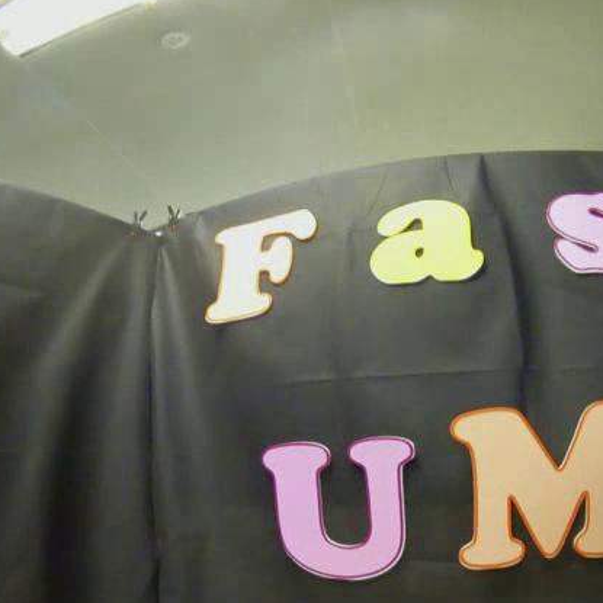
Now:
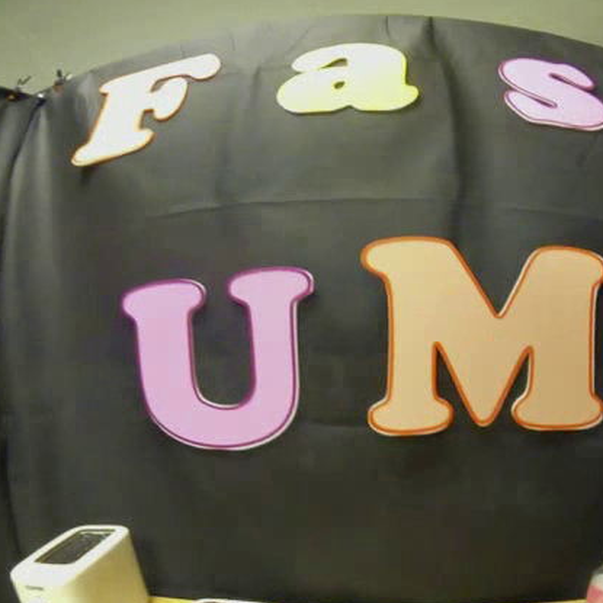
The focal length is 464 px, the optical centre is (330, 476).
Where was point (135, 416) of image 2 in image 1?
[272, 549]
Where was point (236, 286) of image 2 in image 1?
[354, 452]
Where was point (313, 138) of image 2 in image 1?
[404, 310]
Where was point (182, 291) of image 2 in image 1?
[311, 452]
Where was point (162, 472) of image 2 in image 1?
[292, 594]
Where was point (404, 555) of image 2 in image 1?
out of view
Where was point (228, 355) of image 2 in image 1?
[349, 505]
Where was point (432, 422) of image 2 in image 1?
[509, 557]
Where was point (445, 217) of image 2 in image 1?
[514, 382]
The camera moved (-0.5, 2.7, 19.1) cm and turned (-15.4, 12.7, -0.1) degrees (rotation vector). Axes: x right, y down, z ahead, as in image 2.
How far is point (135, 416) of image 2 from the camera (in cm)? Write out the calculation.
Match in image 1: (272, 549)
Lens distortion: too large to triangulate
Depth by eye ≈ 69.2 cm
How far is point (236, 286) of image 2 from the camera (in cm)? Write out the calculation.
Match in image 1: (354, 452)
Lens distortion: too large to triangulate
Depth by eye ≈ 61.2 cm
